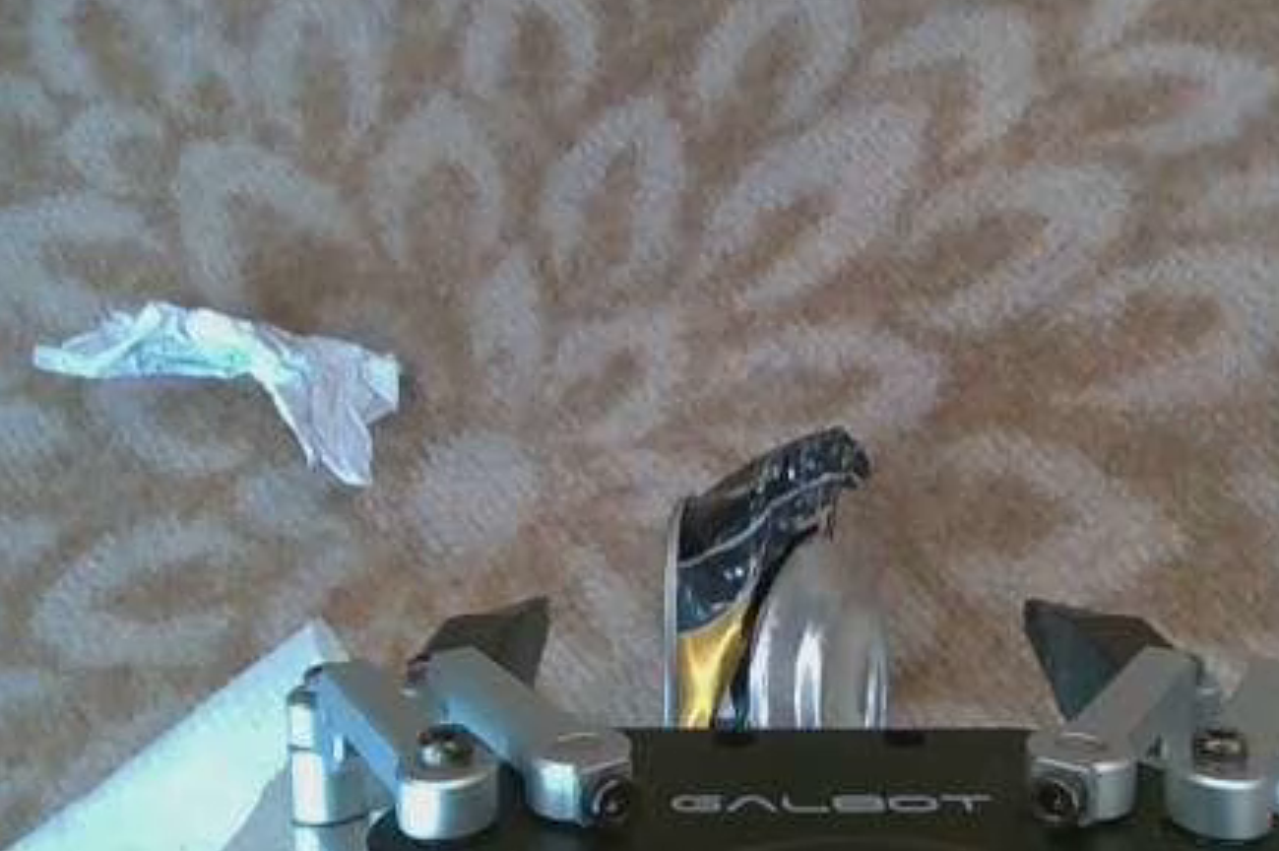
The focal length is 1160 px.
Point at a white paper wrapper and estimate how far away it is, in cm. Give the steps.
Position in the image: (329, 385)
Edges: (104, 320), (373, 421)
Apparent size = sqrt((373 - 104)^2 + (421 - 320)^2) = 287 px
Physical size ≈ 7.2 cm
Depth = focal length * physical size / apparent size = 1160 * 7.2 / 287 = 29.1 cm
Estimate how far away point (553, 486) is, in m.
0.275
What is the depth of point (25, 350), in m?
0.308
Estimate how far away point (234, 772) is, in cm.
24.1
